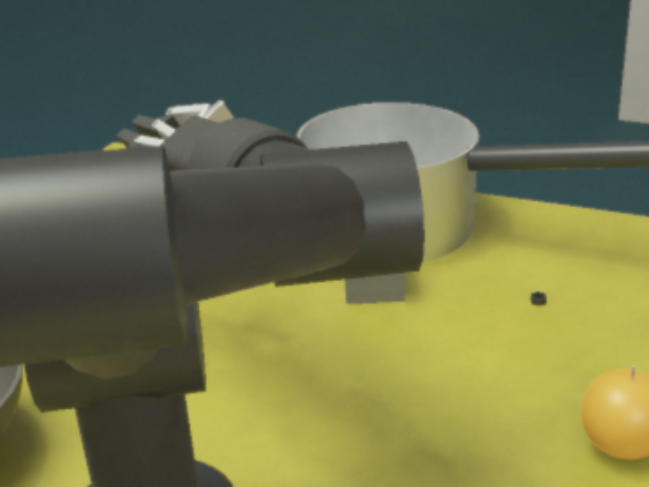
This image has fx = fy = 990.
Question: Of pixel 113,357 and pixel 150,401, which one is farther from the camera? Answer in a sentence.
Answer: Pixel 150,401 sits farther back.

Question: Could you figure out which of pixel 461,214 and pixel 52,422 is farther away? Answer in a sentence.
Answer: Pixel 461,214 is deeper.

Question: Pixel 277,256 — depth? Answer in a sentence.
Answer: I'd estimate 46.8 centimeters.

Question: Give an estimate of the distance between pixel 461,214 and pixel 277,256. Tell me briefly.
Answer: 47.1 centimeters

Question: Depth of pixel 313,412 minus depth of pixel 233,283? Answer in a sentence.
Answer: Pixel 313,412 is 27.2 centimeters farther back.

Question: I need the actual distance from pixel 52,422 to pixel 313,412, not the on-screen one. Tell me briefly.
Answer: About 18.7 centimeters, straight-line.

